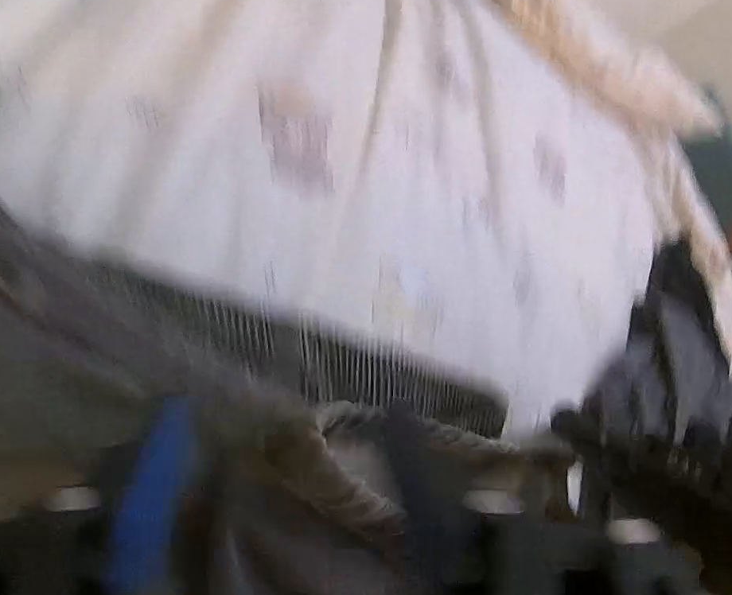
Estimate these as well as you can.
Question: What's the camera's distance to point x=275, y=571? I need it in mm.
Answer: 147

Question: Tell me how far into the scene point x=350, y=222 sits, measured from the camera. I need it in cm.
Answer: 27.2

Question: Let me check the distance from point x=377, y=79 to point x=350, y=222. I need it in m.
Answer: 0.136

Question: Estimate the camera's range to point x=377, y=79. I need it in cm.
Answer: 33.6

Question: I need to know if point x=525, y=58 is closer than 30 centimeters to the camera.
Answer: Nope

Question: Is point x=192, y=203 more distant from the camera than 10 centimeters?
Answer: Yep

